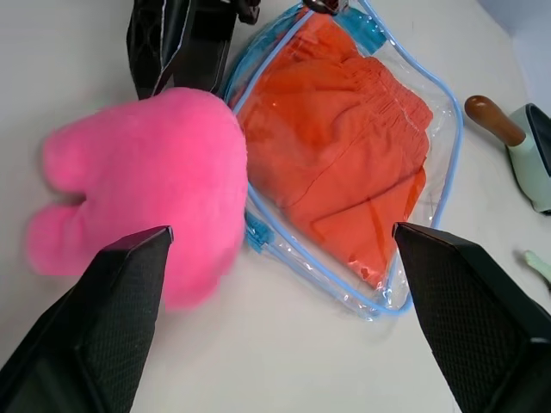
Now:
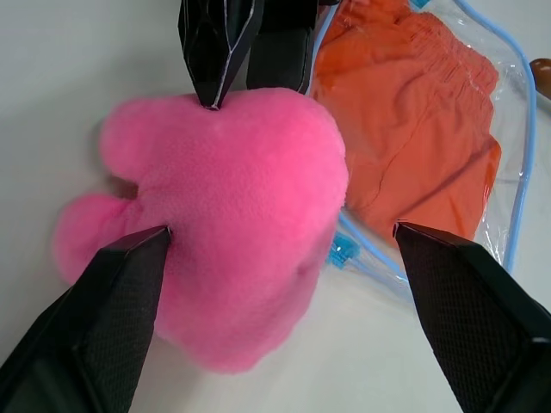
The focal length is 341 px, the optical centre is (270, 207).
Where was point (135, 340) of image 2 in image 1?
on the gripper
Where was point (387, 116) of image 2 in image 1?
[322, 135]
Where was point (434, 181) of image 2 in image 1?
[359, 194]
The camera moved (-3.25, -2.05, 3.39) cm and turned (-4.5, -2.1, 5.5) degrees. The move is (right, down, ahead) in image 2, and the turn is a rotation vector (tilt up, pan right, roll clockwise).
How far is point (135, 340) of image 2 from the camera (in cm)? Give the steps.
In image 1: it moves with the camera, so can't triangulate
Estimated depth ~ 7.5 cm
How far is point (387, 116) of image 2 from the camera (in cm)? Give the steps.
In image 1: (322, 135)
Lens distortion: small
Corrected for the turn = (322, 135) rotated by (4.5, 2.1, -5.5) degrees = (327, 101)
Disparity in x = 327 - 387 = -60 px
Pixels from centre = 327 - 270 = 57 px
Depth = (focal length * move right - pixels from centre * move ahead) / disparity = (341 * (-3.25) - 57 * 3.39) / (-60) = (-1108.25 - 193.23) / (-60) = -1301.48 / (-60) = 21.7 cm
